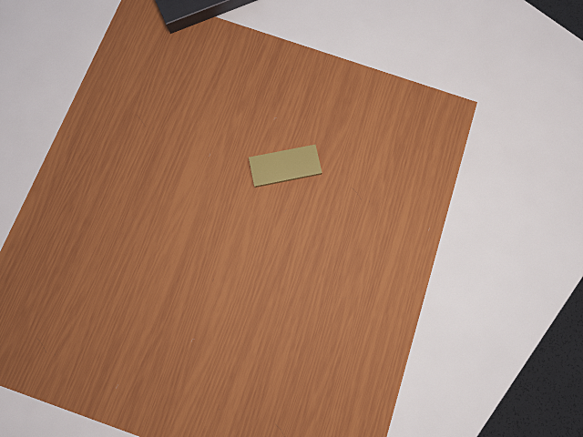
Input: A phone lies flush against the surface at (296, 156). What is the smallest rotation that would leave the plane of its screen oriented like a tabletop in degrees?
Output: 0 deg
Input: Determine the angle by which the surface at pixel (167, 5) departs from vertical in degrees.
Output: 90 deg
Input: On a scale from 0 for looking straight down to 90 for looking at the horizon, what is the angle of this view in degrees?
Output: 9 deg
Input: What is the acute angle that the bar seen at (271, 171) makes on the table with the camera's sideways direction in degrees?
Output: 12 deg
